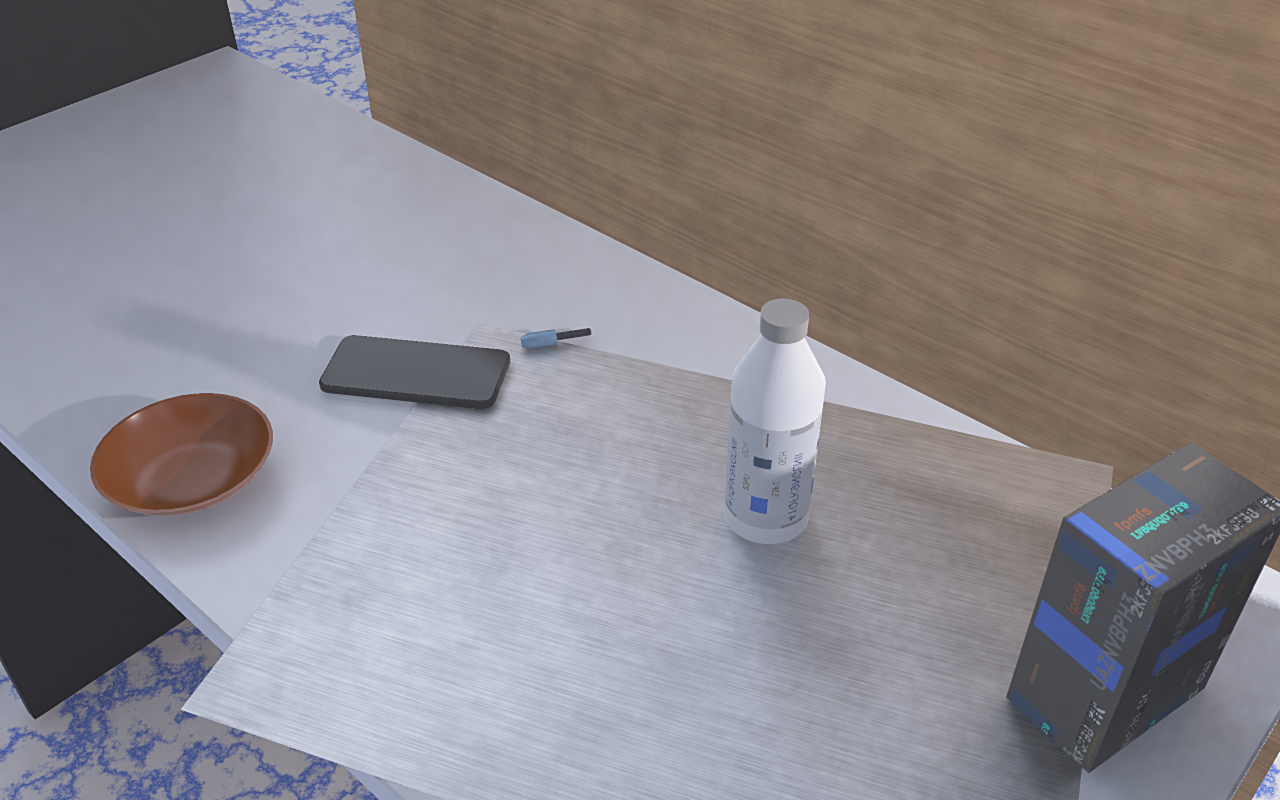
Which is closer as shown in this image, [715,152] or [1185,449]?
[1185,449]

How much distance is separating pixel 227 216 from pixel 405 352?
30.2 cm

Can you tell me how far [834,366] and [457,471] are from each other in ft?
1.047

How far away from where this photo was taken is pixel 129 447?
2.980 feet

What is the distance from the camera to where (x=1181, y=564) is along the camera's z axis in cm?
62.5

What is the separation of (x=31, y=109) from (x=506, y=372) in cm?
70.5

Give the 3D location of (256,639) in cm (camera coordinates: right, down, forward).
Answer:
(-24.7, 15.4, 79.0)

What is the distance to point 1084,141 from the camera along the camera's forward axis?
0.995 meters

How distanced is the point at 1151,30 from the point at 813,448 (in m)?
0.420

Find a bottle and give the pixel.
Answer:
(774, 429)

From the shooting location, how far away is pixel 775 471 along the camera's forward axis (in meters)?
0.807

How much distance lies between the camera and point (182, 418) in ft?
3.058

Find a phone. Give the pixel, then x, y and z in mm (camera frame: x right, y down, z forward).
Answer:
(416, 371), at (-180, -23, 985)

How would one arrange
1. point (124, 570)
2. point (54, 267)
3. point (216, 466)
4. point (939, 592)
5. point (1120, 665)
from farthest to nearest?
point (124, 570), point (54, 267), point (216, 466), point (939, 592), point (1120, 665)

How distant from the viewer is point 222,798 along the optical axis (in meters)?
1.610

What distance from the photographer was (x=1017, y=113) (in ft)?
3.360

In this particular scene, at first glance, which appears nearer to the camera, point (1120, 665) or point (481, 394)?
point (1120, 665)

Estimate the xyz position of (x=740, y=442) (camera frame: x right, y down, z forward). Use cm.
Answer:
(6.6, 2.8, 80.6)

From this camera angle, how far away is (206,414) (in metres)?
0.934
